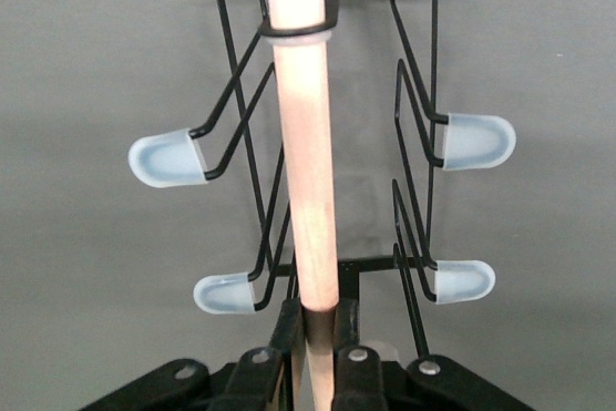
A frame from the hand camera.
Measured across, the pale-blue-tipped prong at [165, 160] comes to 2.1 centimetres.
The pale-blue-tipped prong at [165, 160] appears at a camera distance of 12.5 centimetres.
